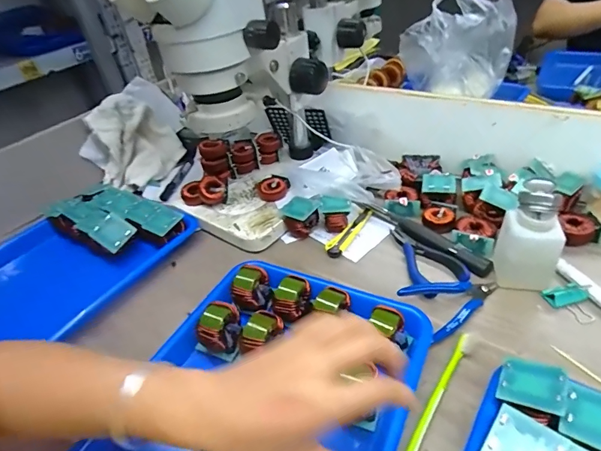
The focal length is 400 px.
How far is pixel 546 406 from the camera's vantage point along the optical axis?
30.7 cm

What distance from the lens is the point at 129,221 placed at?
58.1 cm

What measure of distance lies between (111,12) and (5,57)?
37.3 cm

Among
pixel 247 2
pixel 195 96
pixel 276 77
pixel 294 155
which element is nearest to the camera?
pixel 247 2

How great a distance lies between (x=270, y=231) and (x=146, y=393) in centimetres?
32.6

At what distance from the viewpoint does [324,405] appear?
232 mm

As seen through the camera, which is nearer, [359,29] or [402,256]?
[402,256]

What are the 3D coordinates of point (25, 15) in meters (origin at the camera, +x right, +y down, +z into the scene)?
(-0.922, -0.703, 1.330)

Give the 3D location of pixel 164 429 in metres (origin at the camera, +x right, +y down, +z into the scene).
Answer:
(-0.085, 0.127, 0.248)

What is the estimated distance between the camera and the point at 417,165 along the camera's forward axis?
64.6 centimetres

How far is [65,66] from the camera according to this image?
4.063ft

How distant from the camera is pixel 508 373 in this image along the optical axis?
1.093 ft

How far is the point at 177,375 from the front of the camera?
26.4cm

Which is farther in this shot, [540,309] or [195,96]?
[195,96]

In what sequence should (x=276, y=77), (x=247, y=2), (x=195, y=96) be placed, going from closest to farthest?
(x=247, y=2), (x=195, y=96), (x=276, y=77)

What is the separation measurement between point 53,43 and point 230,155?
100.9 centimetres

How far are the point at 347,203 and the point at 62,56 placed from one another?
115.0 centimetres

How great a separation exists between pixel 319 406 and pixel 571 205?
0.508 m

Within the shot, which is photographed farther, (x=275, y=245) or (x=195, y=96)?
(x=275, y=245)

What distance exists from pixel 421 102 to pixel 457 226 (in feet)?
0.740

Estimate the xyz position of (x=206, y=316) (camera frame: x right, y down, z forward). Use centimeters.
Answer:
(-9.9, 9.7, 42.0)

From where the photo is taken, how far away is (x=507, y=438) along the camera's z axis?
0.959ft

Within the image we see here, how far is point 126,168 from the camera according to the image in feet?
2.395
